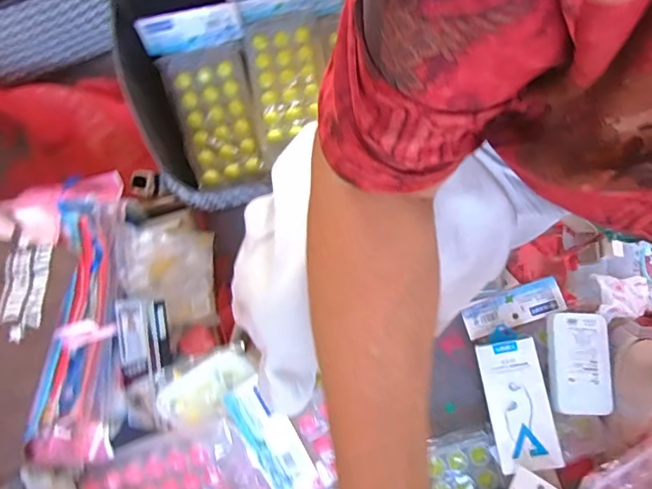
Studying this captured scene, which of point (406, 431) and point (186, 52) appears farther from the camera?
point (186, 52)

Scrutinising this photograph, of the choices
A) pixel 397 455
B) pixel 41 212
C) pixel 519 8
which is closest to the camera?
pixel 519 8

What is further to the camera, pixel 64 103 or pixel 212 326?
pixel 64 103

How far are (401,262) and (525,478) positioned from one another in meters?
0.525

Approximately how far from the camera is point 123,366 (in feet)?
2.072

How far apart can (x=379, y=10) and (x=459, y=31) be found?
3.4 centimetres

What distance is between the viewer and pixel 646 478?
59.9 cm

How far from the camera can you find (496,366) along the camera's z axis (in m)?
0.650

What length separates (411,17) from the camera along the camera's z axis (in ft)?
0.511

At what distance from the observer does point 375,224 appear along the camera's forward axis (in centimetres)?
23.5

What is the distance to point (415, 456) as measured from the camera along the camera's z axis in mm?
233

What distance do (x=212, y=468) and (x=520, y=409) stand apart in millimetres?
409

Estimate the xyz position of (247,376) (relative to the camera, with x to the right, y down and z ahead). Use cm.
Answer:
(-9.2, 15.7, 57.5)

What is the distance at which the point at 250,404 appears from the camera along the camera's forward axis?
0.577 meters

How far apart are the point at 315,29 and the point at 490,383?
59.5 centimetres

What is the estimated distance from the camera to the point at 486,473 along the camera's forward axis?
665mm

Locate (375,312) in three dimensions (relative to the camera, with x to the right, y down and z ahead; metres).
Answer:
(0.024, 0.033, 0.226)

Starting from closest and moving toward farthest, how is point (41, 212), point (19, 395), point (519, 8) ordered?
point (519, 8)
point (19, 395)
point (41, 212)

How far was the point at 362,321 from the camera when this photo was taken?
0.225 m

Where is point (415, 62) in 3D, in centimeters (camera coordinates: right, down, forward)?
(3.3, -6.6, 16.8)

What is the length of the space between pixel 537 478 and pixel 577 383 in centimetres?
13.6

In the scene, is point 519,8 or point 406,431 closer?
point 519,8

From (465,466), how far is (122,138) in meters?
0.742
